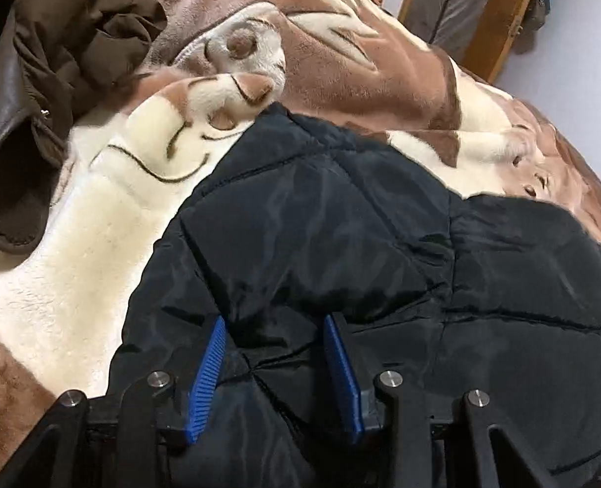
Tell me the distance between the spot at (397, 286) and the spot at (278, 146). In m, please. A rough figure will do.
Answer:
0.09 m.
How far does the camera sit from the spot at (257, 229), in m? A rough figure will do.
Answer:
0.12 m.
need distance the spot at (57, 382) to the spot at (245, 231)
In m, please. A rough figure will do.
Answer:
0.15 m.
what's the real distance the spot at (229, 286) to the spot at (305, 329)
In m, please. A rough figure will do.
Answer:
0.03 m.
